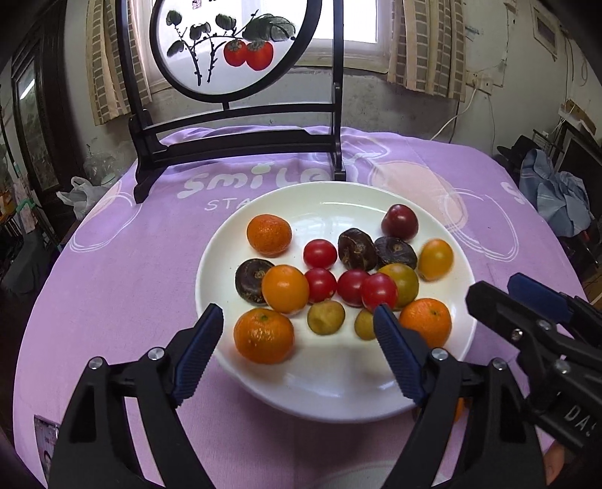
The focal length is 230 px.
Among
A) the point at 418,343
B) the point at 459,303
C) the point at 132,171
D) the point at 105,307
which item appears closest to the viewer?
the point at 418,343

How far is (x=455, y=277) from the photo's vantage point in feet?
0.618

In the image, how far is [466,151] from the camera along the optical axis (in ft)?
1.324

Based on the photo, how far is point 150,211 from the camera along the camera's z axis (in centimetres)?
29.8

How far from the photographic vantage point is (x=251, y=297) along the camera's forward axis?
181mm

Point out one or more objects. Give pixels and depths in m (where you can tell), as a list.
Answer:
- yellow-green fruit (326, 317): 0.164 m
- round painted screen (233, 49)
- plastic bag (81, 192)
- white plate (339, 391): 0.141 m

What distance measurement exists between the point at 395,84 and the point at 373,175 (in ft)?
2.409

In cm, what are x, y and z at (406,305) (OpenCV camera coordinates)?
(8.7, 4.6, 16.6)

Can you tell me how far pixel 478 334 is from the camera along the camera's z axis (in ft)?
0.539

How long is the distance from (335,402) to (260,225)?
16.3 centimetres

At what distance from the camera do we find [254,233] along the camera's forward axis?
0.704 ft

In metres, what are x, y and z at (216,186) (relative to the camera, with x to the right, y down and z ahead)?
(-0.121, -0.093, 0.326)

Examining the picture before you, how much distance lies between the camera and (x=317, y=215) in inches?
10.49

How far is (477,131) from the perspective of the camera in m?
0.771

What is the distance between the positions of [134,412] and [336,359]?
184mm

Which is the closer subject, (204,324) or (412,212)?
(204,324)

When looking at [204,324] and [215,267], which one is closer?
[204,324]

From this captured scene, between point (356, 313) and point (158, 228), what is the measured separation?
26.4cm
